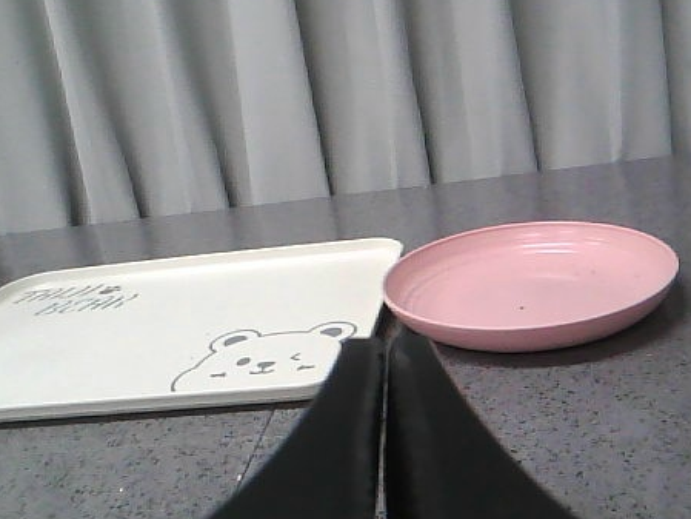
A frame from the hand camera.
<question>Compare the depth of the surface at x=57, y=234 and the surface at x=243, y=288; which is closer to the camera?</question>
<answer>The surface at x=243, y=288.</answer>
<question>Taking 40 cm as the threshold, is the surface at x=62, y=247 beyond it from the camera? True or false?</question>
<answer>True.</answer>
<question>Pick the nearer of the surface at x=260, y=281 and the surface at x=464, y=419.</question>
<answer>The surface at x=464, y=419.</answer>
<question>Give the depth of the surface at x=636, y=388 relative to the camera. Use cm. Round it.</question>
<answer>Around 40 cm.</answer>
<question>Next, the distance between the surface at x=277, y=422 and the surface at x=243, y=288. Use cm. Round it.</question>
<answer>Around 22 cm.</answer>
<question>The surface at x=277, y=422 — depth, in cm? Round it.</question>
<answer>Around 43 cm.</answer>
